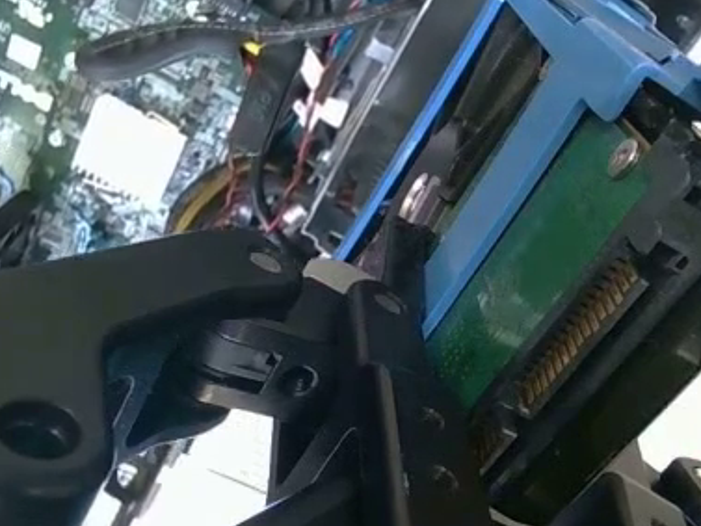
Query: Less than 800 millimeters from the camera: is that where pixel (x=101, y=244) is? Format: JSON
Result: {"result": true}
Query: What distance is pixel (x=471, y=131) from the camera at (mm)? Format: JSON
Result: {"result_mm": 173}
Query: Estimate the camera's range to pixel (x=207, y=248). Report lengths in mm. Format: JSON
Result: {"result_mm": 109}
